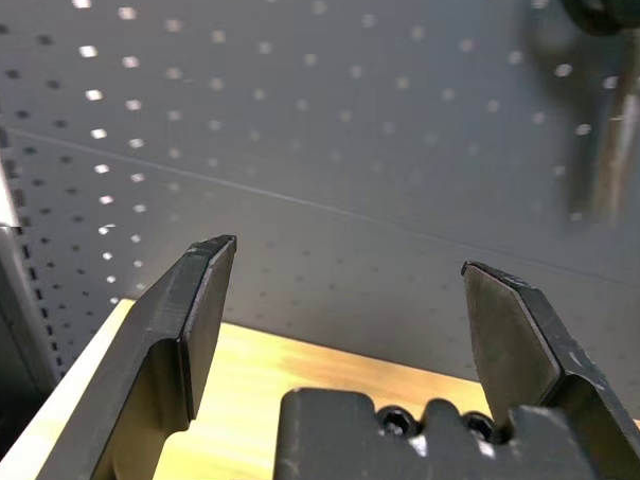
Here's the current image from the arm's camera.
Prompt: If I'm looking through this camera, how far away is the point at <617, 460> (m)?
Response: 0.065 meters.

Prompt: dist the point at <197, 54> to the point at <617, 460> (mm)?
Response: 234 millimeters.

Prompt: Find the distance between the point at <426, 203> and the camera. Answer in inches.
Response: 9.9 inches.

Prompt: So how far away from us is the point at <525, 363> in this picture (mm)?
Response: 84 millimeters.

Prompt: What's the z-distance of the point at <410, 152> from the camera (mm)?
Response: 234 millimeters.

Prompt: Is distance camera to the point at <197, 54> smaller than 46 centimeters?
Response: Yes.

